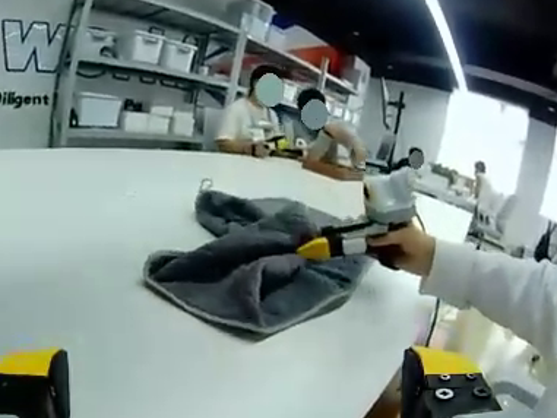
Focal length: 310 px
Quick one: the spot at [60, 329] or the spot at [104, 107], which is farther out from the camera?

As for the spot at [104, 107] and the spot at [60, 329], the farther away is the spot at [104, 107].

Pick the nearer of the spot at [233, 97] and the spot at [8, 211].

Of the two, the spot at [233, 97] and the spot at [8, 211], the one nearest the camera is the spot at [8, 211].

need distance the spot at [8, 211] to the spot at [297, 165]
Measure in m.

A string stretched from the spot at [8, 211] to the spot at [297, 165] would measure 1.49 metres.

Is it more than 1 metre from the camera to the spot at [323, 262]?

No.

